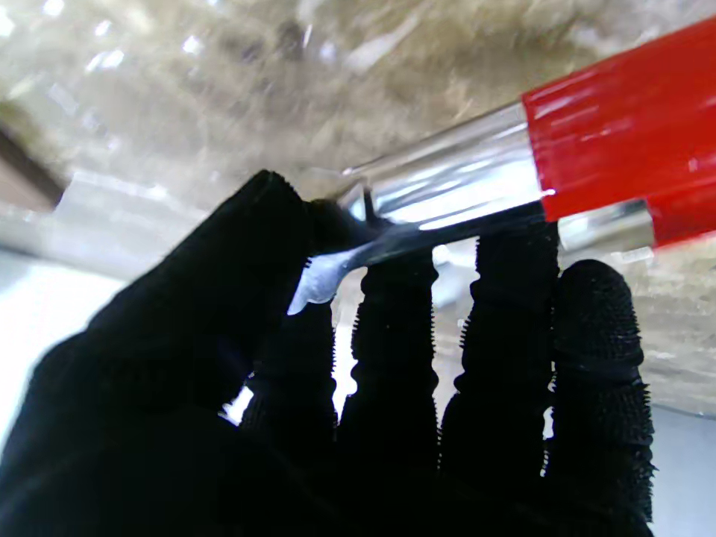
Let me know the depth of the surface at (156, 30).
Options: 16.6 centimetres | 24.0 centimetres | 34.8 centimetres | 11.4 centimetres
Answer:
11.4 centimetres
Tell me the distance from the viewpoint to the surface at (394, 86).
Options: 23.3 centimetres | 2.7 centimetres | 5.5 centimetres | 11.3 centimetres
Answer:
11.3 centimetres
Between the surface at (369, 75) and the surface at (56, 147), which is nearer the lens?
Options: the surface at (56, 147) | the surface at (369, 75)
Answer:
the surface at (369, 75)
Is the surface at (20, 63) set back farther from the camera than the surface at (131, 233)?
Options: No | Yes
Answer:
No
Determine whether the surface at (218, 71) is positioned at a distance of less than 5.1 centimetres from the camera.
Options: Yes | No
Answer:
No
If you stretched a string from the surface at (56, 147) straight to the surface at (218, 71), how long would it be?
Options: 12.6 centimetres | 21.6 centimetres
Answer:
12.6 centimetres
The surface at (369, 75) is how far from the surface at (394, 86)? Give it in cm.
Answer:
0.8 centimetres
